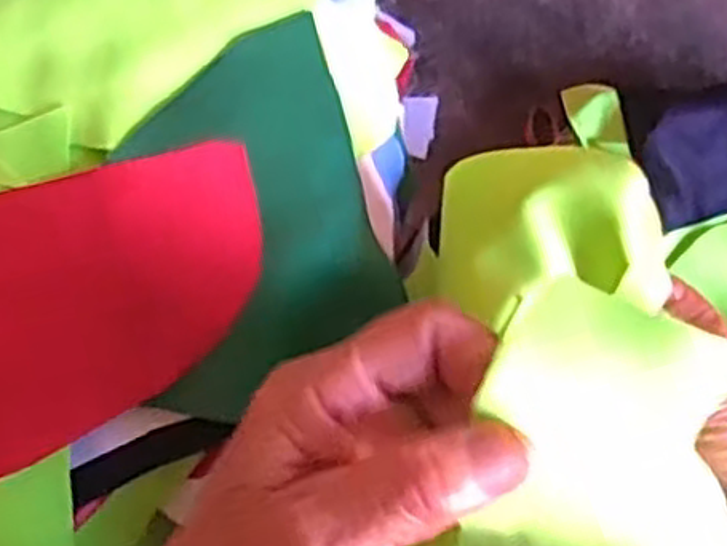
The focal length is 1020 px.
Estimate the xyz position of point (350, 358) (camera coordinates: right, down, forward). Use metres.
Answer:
(-0.004, 0.021, 0.257)

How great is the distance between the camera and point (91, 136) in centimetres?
38.1

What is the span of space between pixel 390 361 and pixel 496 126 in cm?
73.0

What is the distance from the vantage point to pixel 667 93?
976 millimetres

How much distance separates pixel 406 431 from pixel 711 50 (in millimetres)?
847

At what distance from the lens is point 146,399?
14.82 inches

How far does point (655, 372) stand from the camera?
0.858 ft

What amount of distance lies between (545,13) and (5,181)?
2.435 feet

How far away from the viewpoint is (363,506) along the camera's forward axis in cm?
23.4

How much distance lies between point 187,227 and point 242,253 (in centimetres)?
2.3

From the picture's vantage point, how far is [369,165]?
45.1cm

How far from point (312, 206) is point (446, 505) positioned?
19.1 cm

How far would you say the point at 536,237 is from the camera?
0.393m

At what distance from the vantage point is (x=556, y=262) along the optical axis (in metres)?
0.394

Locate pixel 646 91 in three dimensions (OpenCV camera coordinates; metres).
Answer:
(0.253, -0.166, 0.981)

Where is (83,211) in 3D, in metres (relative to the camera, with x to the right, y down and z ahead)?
(-0.106, -0.023, 0.374)

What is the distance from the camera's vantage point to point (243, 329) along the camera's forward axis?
0.393 meters
